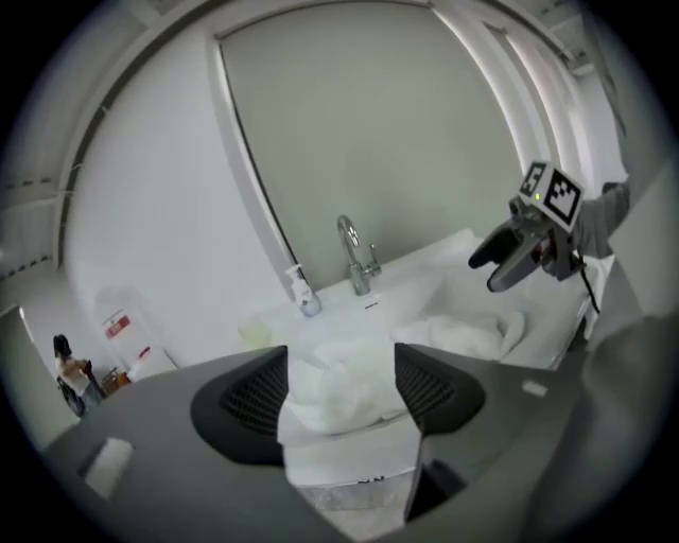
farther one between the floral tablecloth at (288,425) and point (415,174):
no floral tablecloth visible
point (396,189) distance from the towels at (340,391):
721 mm
